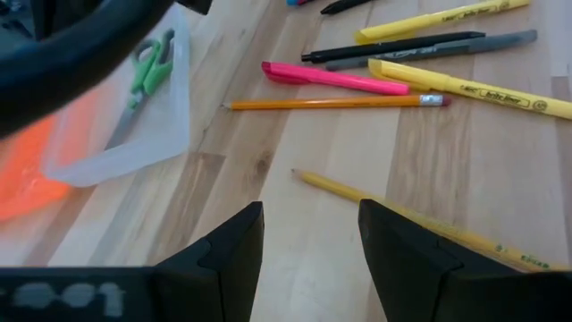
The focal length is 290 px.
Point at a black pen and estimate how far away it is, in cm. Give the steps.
Location: (393, 47)
Endpoints: (301, 59), (484, 33)
Span in the image = sqrt((484 - 301)**2 + (59 - 33)**2) = 185 px
Actual span ~ 14.6 cm
Depth = focal length * actual span / span in the image = 290 * 14.6 / 185 = 22.9 cm
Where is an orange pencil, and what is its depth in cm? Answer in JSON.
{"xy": [336, 102], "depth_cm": 23.2}
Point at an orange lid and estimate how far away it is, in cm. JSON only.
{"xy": [31, 174], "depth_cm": 30.6}
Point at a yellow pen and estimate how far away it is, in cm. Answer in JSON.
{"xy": [469, 88], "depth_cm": 19.7}
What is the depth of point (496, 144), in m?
0.182
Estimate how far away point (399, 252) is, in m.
0.076
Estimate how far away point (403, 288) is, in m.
0.075
